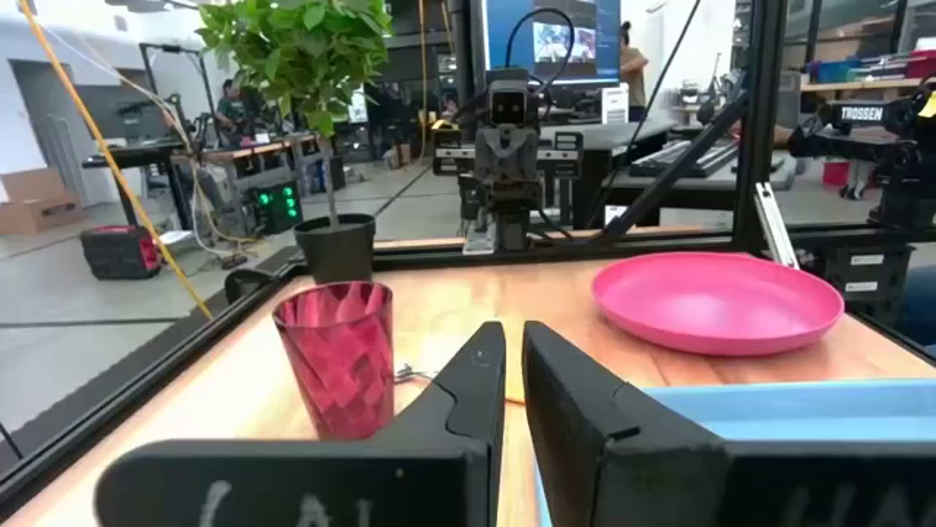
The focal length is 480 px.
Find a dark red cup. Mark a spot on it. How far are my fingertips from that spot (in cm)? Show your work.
Where the fingertips would meet: pixel (515, 351), depth ≈ 11.0 cm
Dark red cup: pixel (353, 388), depth ≈ 34.0 cm
Forward = object depth − fingertip depth = 34.0 − 11.0 = 23.0 cm
Right of the fingertips ≈ -9.5 cm
Down from the fingertips ≈ 6.7 cm
Straight-line distance = √(forward² + right² + down²) = √(23.0² + (-9.5)² + 6.7²) = 25.8 cm
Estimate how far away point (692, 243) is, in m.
0.74
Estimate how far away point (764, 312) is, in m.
0.53
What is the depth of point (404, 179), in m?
6.19
